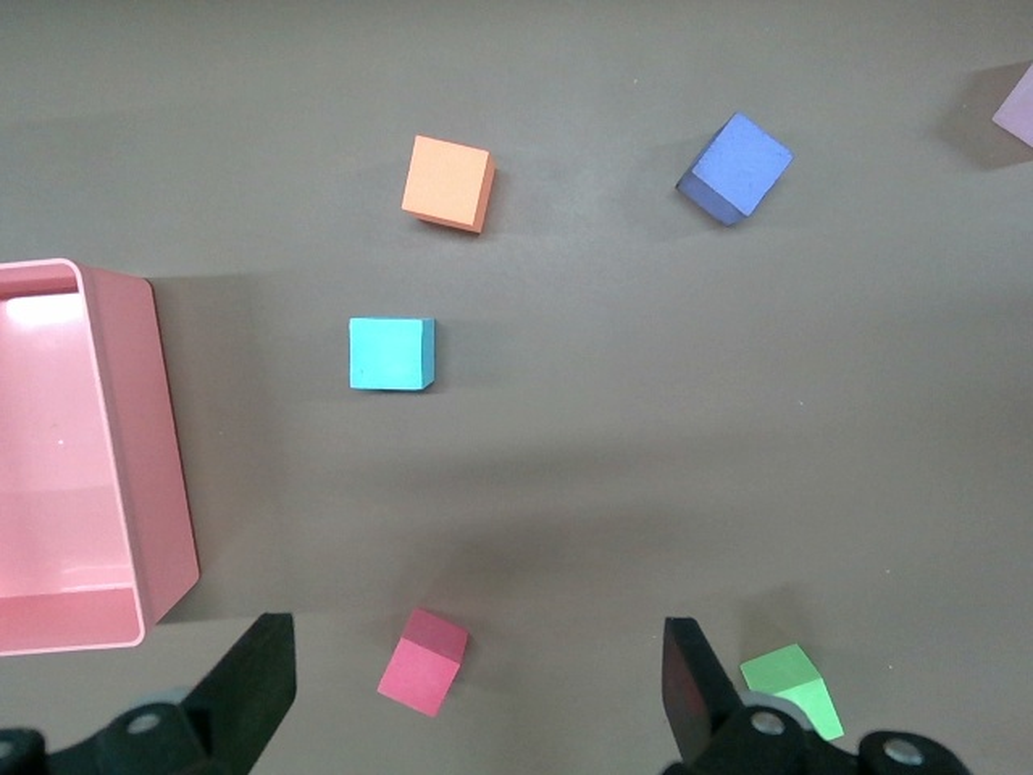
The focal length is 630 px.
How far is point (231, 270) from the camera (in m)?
0.577
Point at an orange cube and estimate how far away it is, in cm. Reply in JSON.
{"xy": [449, 173], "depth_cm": 50.2}
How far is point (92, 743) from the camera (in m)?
0.106
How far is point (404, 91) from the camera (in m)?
0.550
